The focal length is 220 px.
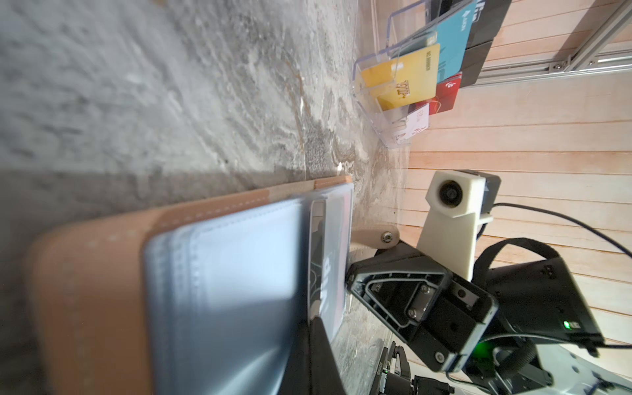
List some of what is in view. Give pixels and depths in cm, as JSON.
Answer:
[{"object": "black Vip card", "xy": [317, 269], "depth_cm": 10.4}]

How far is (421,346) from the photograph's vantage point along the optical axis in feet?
0.569

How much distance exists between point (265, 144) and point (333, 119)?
0.237 feet

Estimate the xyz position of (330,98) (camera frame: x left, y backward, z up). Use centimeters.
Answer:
(-1.3, -13.7, 6.0)

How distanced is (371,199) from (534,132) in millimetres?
715

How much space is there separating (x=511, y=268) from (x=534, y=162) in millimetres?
641

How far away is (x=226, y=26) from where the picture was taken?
0.066 m

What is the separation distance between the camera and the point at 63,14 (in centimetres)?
3.8

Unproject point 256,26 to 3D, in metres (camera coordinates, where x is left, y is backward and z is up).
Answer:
(0.018, -0.077, 0.058)

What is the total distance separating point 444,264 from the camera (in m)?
0.188

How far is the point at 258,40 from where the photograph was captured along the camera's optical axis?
7.8 centimetres

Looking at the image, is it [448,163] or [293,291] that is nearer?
[293,291]

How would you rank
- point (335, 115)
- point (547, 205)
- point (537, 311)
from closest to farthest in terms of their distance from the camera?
point (335, 115) < point (537, 311) < point (547, 205)

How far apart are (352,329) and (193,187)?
239mm

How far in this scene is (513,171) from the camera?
2.158 feet

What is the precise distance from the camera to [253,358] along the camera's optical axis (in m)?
0.072

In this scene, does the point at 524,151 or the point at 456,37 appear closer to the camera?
the point at 456,37

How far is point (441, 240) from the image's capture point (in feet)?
0.629
